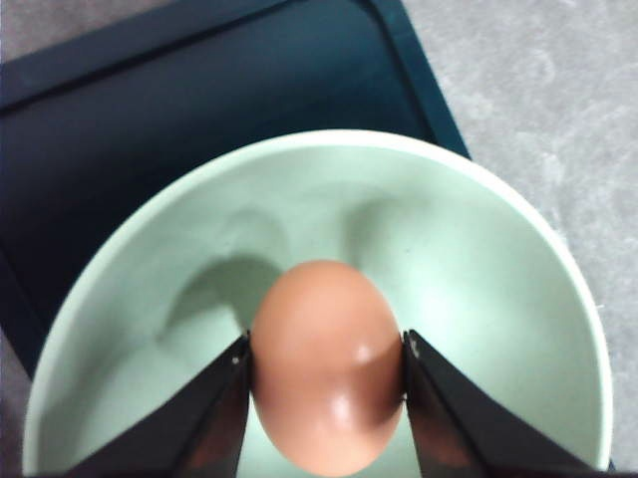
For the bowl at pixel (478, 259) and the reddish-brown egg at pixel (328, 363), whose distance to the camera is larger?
My answer is the bowl.
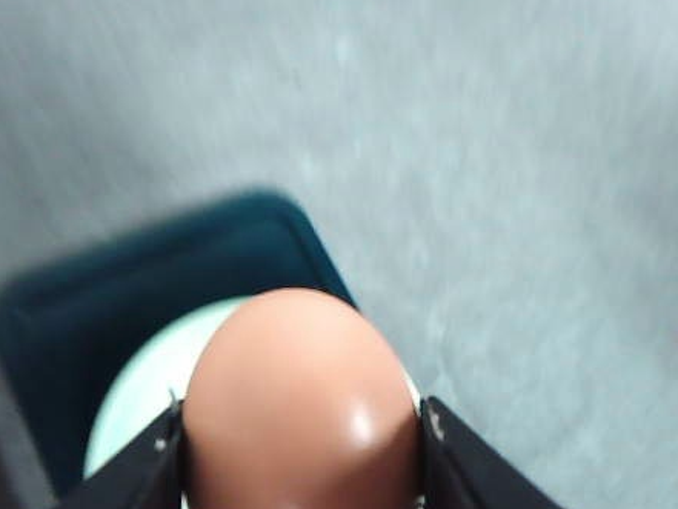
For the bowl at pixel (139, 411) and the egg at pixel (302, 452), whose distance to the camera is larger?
My answer is the bowl.
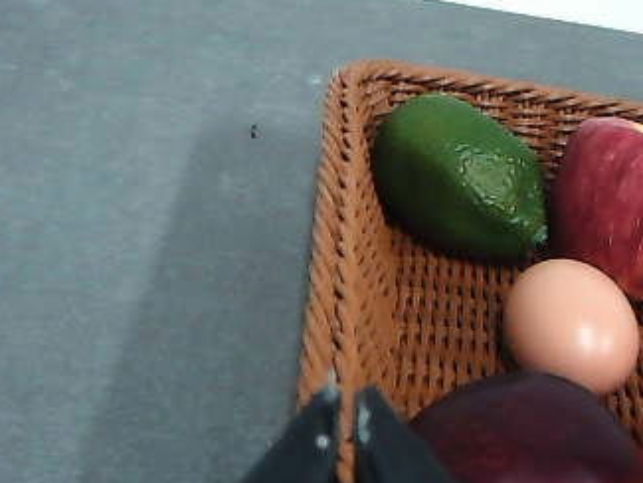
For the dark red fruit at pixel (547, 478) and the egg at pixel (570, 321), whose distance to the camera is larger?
My answer is the egg.
